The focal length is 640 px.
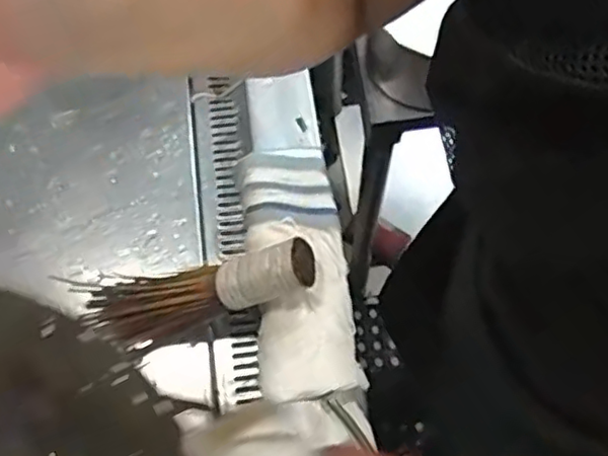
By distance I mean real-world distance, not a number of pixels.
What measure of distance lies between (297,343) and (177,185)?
0.266 metres

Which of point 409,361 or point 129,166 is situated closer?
point 129,166

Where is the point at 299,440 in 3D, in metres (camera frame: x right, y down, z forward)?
(-0.003, 0.121, 0.366)

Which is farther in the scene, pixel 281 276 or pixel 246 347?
pixel 246 347

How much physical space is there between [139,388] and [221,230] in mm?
311

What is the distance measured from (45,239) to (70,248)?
29 millimetres

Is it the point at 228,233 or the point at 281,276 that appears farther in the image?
the point at 228,233

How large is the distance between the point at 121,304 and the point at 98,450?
0.527ft

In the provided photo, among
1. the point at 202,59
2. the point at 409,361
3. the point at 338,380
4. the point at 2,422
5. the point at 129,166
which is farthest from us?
the point at 409,361

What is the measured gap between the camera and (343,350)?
62.0cm

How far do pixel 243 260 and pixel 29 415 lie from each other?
0.757ft

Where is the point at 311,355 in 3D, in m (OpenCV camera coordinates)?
(0.007, 0.122, 0.617)

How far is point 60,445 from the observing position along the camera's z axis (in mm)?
548

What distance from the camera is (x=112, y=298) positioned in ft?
2.209

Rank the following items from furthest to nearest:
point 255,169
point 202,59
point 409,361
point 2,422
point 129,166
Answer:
point 409,361, point 129,166, point 255,169, point 2,422, point 202,59

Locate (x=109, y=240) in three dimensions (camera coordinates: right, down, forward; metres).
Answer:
(-0.225, 0.015, 0.744)

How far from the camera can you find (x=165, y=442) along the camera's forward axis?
0.574 m

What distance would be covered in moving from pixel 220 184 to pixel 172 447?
0.320 metres

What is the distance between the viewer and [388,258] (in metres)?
1.271

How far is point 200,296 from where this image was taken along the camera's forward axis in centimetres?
63.6

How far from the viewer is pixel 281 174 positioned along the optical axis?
2.267 ft

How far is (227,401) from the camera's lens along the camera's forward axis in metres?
0.674

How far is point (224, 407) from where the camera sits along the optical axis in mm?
670
